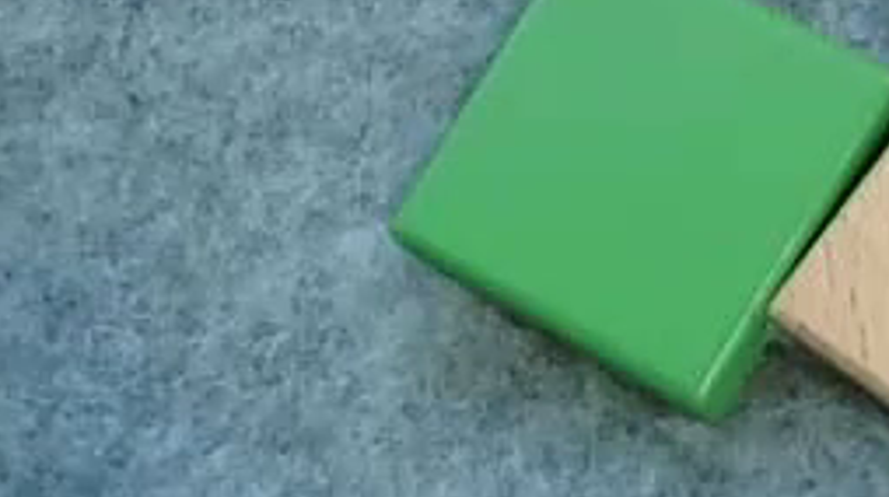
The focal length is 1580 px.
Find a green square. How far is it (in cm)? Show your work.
Location: (663, 138)
Endpoints: (553, 330), (744, 0)
Apparent size = √((744 − 553)² + (330 − 0)²) = 381 px
Physical size ≈ 3.5 cm
Distance from the camera = focal length × physical size / apparent size = 1580 × 3.5 / 381 = 14.5 cm
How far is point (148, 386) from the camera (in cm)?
16.7
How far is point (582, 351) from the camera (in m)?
0.156
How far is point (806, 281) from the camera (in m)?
0.140
